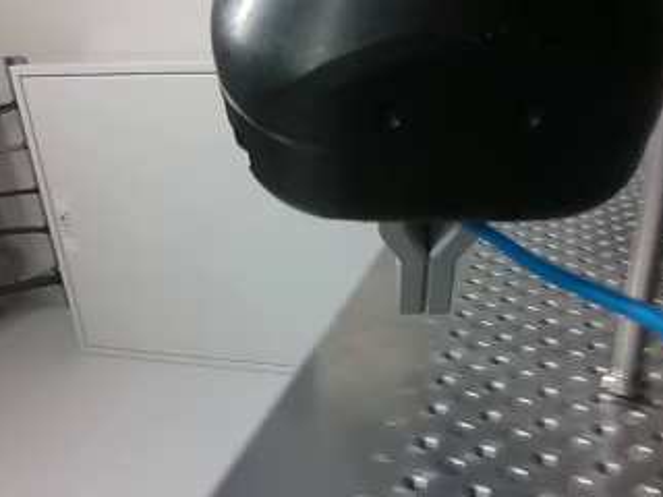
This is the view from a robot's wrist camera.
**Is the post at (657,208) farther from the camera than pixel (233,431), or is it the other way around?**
pixel (233,431)

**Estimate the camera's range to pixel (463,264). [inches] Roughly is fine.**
14

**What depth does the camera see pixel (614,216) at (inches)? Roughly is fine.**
17

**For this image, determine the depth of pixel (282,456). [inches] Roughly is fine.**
9

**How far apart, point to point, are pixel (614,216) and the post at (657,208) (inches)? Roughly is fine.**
9

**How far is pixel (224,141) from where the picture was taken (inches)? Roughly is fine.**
51

